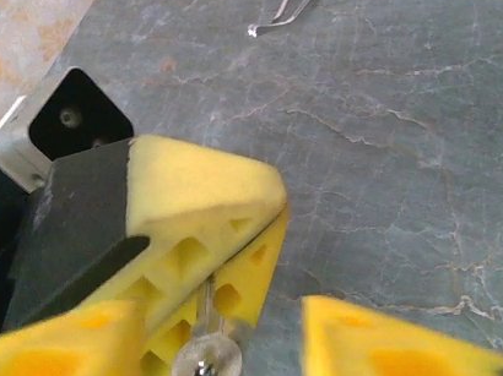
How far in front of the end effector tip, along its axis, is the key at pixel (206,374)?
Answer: 11 millimeters.
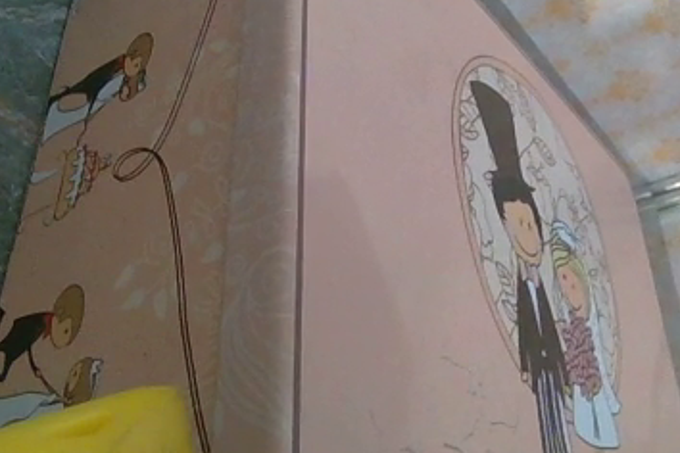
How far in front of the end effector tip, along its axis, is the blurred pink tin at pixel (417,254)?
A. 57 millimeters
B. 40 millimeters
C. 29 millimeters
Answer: A
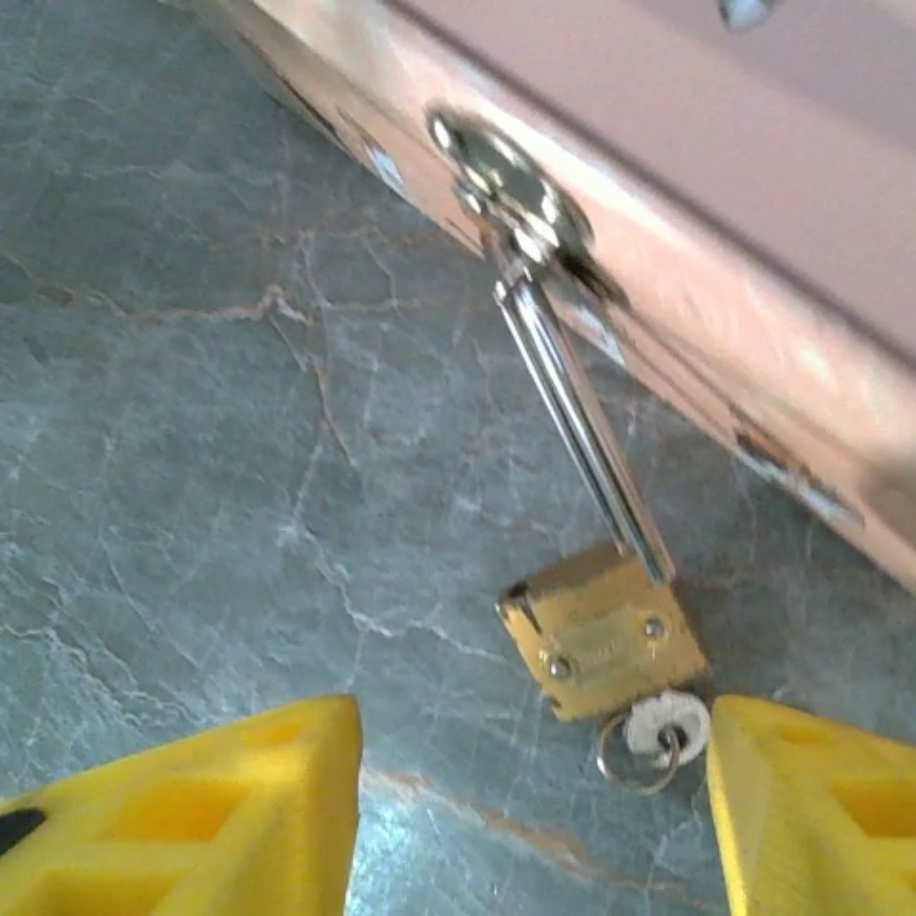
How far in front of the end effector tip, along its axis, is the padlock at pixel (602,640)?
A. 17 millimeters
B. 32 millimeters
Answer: B
